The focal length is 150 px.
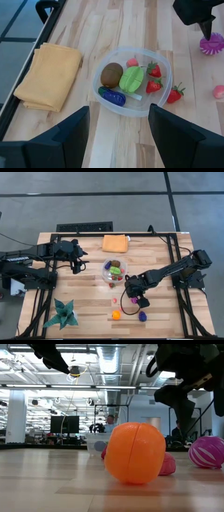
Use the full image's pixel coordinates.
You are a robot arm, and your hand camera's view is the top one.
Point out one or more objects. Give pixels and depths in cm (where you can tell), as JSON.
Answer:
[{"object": "clear tupperware", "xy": [143, 106]}, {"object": "folded orange cloth", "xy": [49, 76], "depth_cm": 39.8}]

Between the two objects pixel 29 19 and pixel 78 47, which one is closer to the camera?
pixel 78 47

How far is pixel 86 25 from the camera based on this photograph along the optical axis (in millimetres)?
527

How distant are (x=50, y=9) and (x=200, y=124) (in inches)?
24.88

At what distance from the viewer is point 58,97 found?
36.5 centimetres

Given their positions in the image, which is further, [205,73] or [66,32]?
[66,32]

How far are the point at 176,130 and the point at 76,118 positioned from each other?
0.165 feet

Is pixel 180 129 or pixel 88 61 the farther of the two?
pixel 88 61

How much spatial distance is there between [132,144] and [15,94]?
0.996 feet

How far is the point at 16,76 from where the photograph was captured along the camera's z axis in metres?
1.497

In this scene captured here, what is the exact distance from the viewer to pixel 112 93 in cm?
34.8

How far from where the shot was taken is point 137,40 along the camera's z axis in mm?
468

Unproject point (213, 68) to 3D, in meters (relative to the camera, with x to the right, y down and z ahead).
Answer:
(0.259, -0.040, 0.397)

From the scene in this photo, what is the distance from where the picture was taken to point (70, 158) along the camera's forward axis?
0.214ft

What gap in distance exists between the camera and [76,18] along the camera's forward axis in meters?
0.552

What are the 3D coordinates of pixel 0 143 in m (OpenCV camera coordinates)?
(-0.027, 0.014, 0.034)

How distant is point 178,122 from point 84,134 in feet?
0.169

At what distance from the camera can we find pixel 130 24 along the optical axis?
507mm
